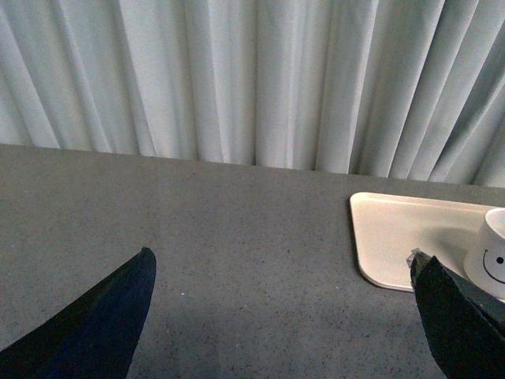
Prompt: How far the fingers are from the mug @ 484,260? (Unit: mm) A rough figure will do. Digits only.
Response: 412

